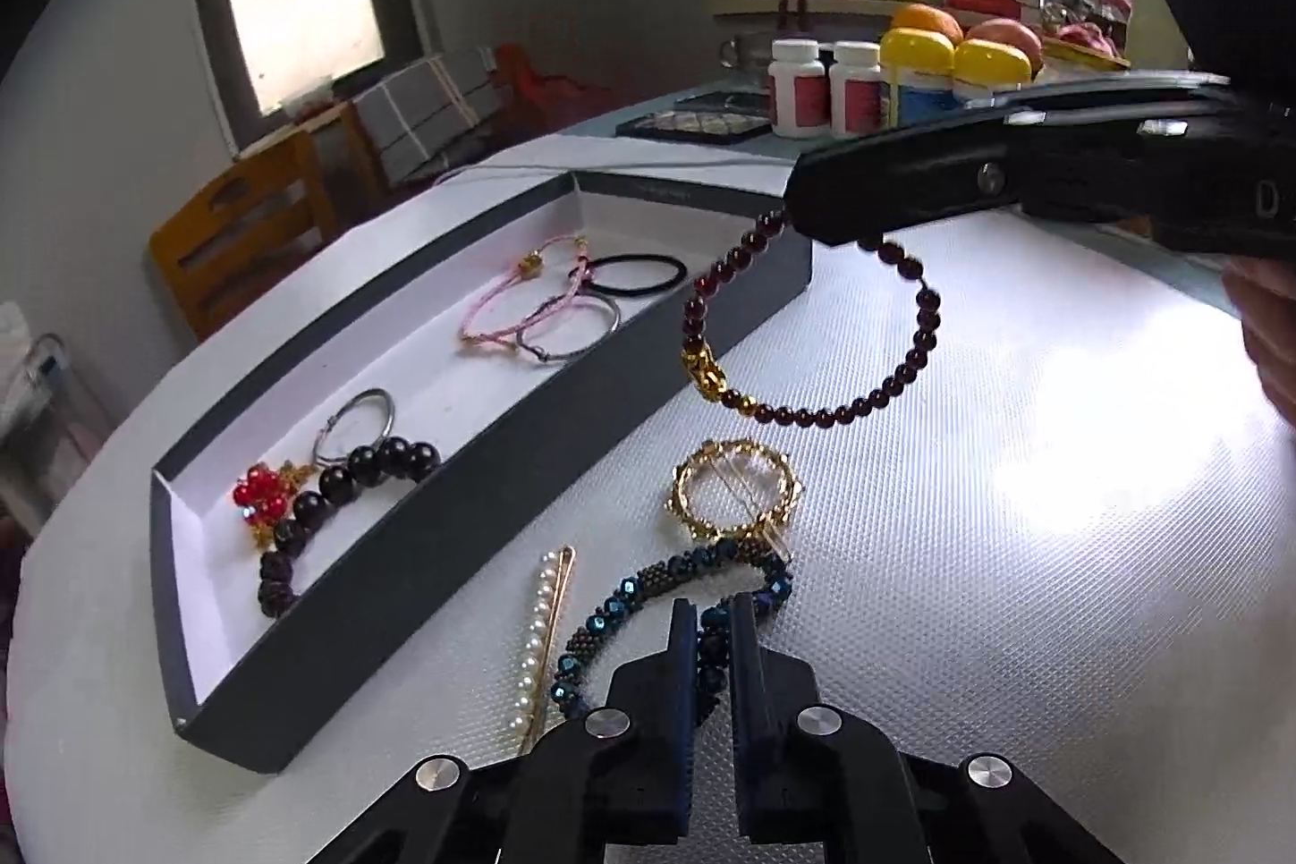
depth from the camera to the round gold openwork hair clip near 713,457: 6.9 inches.
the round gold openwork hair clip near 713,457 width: 1.5 inches.
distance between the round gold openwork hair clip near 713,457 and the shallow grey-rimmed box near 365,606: 4.5 inches.
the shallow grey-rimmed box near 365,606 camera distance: 4.9 inches.
